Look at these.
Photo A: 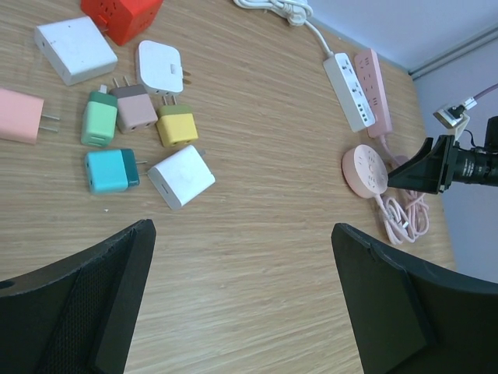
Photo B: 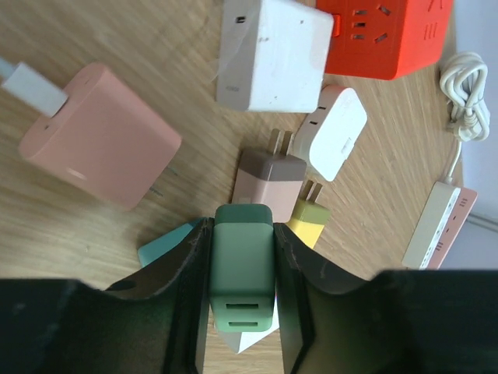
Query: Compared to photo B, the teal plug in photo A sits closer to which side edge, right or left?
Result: left
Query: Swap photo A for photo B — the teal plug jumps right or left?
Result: right
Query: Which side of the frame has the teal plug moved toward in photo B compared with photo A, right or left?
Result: right
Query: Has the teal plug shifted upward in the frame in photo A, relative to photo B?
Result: yes
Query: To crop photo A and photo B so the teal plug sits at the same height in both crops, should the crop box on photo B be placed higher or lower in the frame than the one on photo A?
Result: lower
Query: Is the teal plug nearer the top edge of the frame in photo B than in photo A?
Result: no
